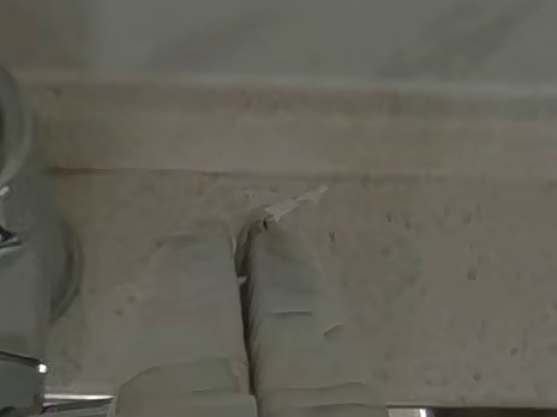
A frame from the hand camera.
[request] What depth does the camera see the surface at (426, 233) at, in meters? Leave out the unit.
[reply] 0.293
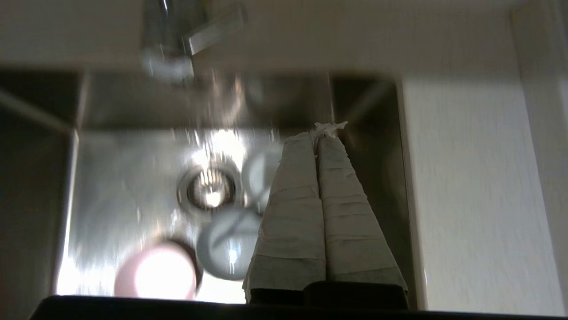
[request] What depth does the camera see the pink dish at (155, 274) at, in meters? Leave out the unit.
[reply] 0.465
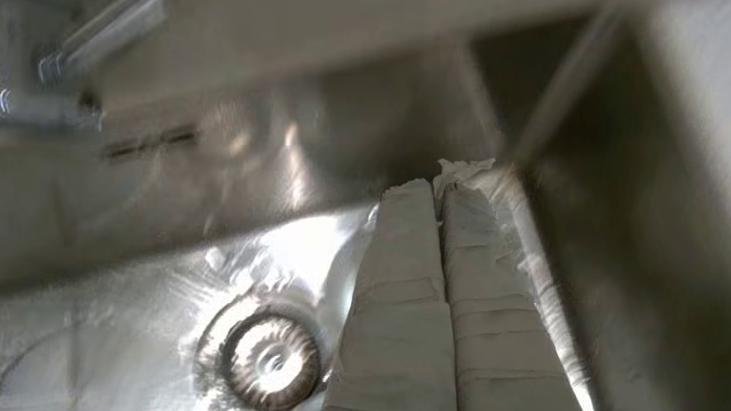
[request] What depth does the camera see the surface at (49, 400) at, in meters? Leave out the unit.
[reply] 0.415
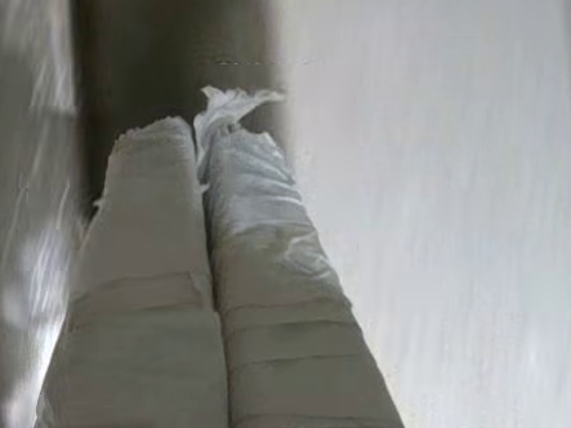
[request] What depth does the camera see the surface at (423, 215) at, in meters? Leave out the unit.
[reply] 0.371
